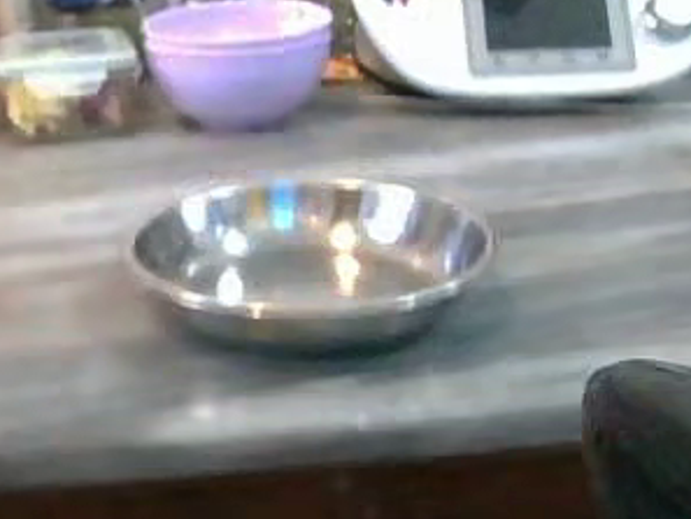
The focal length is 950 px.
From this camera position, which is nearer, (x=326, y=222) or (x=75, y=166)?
(x=326, y=222)

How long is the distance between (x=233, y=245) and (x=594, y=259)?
173mm

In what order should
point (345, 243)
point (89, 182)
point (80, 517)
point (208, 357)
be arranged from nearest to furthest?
point (80, 517)
point (208, 357)
point (345, 243)
point (89, 182)

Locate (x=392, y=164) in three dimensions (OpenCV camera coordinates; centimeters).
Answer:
(2.8, -6.2, 63.2)

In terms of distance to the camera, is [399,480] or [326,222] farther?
[326,222]

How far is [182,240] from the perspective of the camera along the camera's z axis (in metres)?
0.429

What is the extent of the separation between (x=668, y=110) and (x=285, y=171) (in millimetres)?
316

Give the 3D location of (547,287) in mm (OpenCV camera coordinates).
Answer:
(90, 13, 442)

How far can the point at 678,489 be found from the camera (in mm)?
85

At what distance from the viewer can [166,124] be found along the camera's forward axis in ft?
2.384

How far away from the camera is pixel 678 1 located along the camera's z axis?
74.9 centimetres

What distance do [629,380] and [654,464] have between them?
0.038 ft

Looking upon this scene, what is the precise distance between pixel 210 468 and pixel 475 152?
380 mm

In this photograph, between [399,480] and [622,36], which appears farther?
[622,36]

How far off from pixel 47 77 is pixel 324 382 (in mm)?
405

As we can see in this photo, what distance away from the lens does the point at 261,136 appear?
698 millimetres

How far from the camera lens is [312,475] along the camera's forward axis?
0.340m

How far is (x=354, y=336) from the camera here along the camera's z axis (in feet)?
1.197

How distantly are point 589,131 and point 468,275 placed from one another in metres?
0.358

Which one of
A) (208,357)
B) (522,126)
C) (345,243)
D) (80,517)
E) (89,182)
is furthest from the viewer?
(522,126)

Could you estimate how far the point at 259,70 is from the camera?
2.212 feet

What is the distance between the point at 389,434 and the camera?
0.339 meters

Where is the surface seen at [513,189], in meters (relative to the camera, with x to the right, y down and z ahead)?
(0.095, -0.040, 0.572)
